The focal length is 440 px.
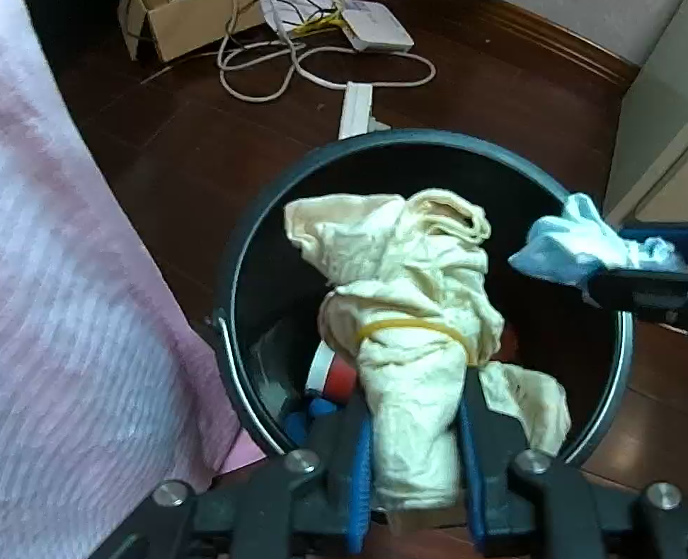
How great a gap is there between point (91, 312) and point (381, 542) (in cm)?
36.3

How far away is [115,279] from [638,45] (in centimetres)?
84.3

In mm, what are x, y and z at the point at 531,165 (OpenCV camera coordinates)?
(124, -77, 264)

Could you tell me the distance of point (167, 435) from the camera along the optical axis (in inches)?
10.23

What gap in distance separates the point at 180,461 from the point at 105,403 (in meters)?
0.13

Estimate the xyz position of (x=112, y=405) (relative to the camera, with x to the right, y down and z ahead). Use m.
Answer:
(-0.117, 0.061, 0.187)

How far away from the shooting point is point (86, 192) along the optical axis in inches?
5.04

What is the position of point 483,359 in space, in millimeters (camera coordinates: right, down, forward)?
(40, 23, 118)

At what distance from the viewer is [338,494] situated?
0.240 feet

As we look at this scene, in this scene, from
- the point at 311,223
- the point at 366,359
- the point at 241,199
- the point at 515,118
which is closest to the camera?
the point at 366,359

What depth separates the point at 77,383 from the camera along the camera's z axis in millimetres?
158

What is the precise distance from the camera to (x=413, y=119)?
60.3 cm

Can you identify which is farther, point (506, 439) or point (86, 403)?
point (86, 403)

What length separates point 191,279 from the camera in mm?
496

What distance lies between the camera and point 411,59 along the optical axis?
66.1cm

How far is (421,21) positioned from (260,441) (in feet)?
2.61

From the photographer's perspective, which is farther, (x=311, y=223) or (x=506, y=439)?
(x=311, y=223)

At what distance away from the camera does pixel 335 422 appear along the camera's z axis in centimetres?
9.5

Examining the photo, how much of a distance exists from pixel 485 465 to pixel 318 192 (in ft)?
0.76

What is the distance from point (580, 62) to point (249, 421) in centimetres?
81.2

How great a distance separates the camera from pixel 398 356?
4.00 inches

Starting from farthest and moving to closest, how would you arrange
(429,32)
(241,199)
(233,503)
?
1. (429,32)
2. (241,199)
3. (233,503)

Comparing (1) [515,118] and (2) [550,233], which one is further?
(1) [515,118]
